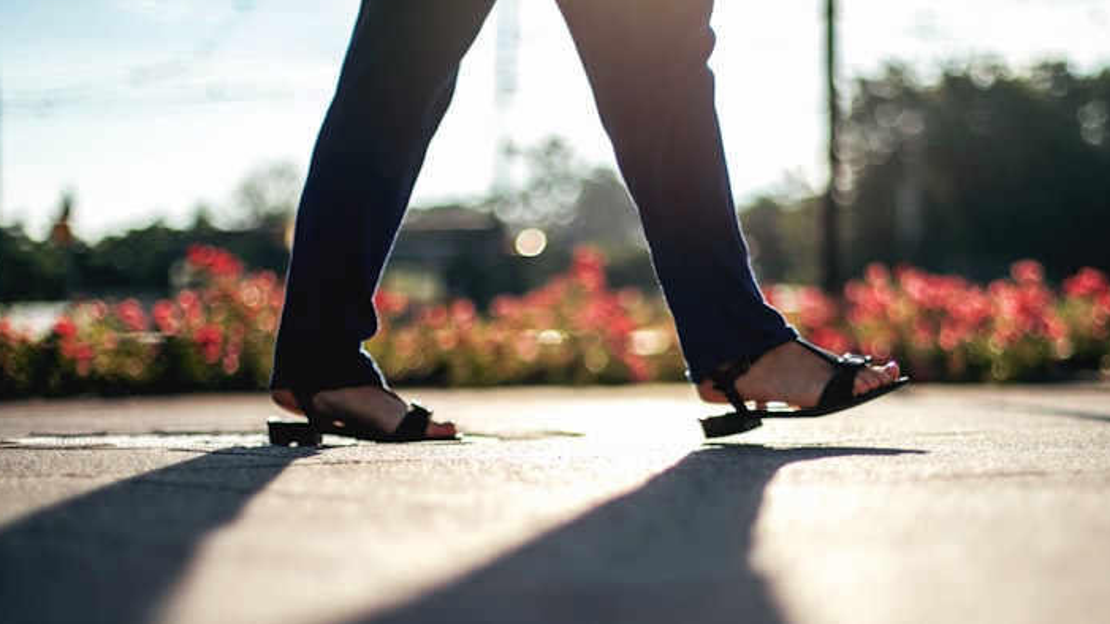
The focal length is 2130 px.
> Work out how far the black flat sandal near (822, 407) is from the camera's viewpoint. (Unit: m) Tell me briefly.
Somewhere near 2.52 metres.
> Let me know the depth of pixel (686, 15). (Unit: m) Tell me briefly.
About 2.52 metres from the camera.
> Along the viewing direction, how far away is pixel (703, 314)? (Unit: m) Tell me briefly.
Approximately 2.52 metres.
